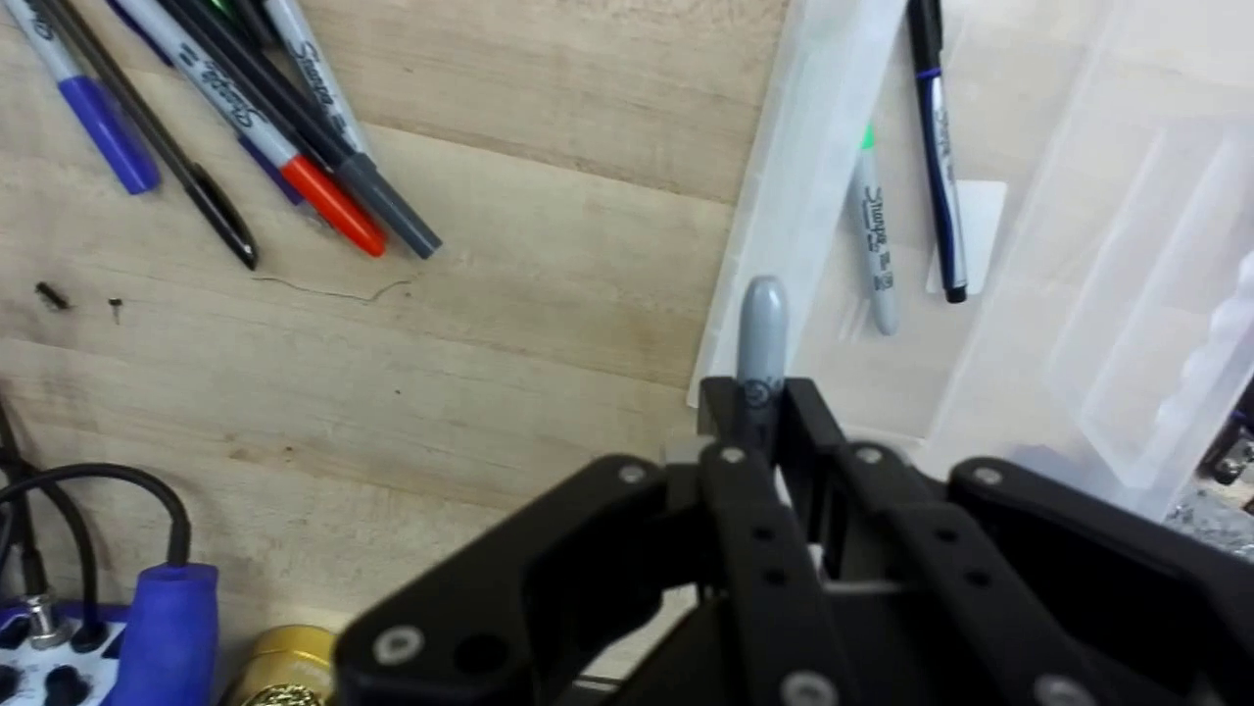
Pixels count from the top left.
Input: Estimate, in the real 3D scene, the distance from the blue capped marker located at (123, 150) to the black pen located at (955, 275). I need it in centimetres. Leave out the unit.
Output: 35.5
